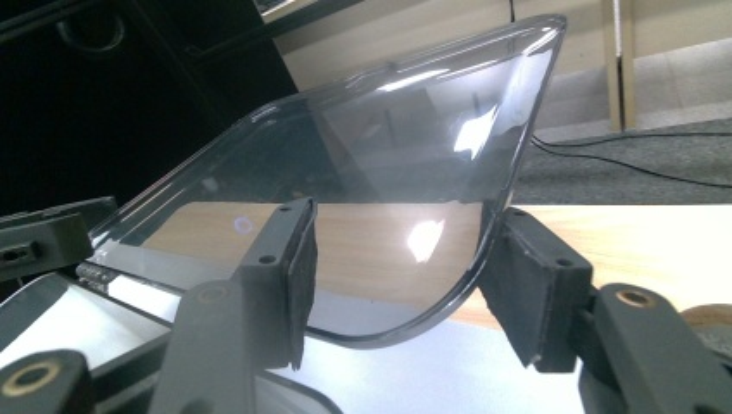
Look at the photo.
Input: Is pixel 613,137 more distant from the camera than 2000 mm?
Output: Nope.
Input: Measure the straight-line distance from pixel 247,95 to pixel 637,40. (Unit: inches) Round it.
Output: 46 in.
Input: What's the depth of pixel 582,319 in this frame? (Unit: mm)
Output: 68 mm.
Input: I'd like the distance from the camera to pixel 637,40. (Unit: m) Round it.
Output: 1.01 m.
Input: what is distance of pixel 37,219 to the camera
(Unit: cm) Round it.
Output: 21 cm.
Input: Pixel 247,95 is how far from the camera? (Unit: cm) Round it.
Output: 126 cm.
